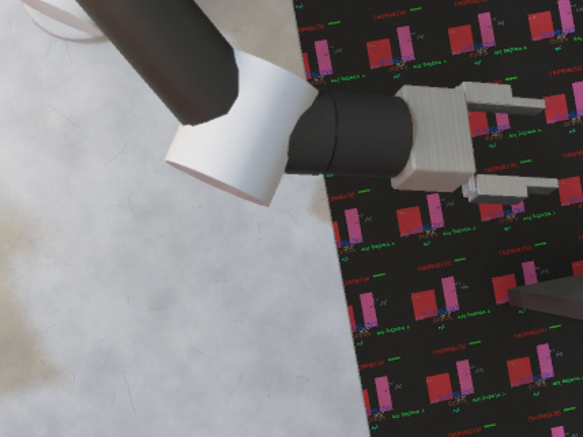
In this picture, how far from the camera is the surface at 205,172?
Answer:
1.15 m
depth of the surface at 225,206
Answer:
1.54 m
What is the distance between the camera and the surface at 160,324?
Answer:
1.53 m
